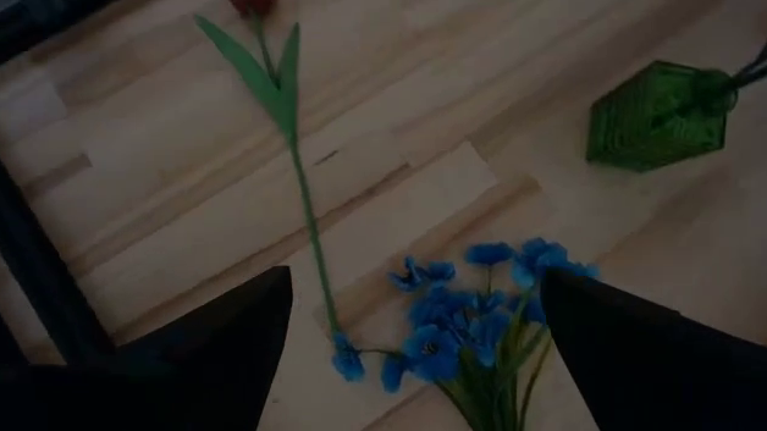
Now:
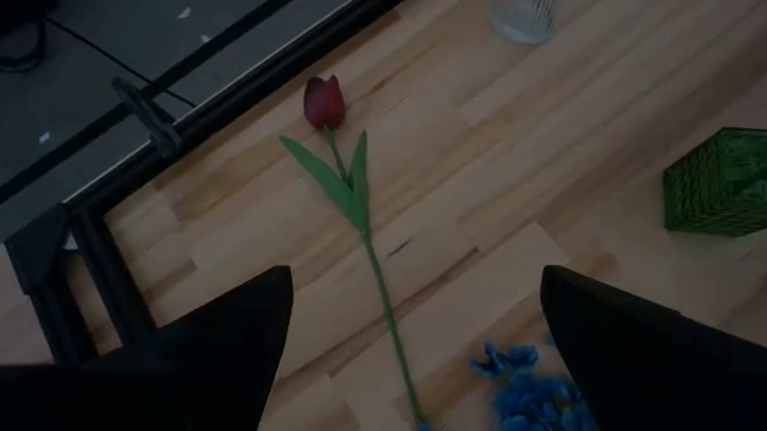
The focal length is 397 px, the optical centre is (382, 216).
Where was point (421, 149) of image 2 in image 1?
[360, 52]
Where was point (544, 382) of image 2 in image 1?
[457, 295]
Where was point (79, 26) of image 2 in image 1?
out of view
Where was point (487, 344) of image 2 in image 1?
[408, 259]
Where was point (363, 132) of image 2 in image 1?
[295, 24]
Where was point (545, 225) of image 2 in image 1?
[477, 146]
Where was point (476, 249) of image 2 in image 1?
[407, 165]
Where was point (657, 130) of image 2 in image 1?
[595, 61]
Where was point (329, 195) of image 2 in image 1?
[253, 93]
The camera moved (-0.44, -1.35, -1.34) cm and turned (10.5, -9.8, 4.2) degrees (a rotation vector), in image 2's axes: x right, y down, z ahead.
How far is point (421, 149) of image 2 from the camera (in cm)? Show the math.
Same point in image 1: (360, 52)
Lens distortion: small
Without the rotation = (360, 52) rotated by (-10.5, 9.8, -4.2) degrees = (419, 131)
Disparity in y = 131 - 149 = -18 px
Pixels from centre = 131 - 216 = -85 px
Depth = (focal length * move down - pixels from centre * move ahead) / disparity = (397 * (-1.35) - (-85) * (-1.34)) / (-18) = (-535.95 - 113.9) / (-18) = -649.85 / (-18) = 36.1 cm
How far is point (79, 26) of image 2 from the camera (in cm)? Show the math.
Same point in image 1: out of view, so can't triangulate
Estimated depth ≈ 164.2 cm
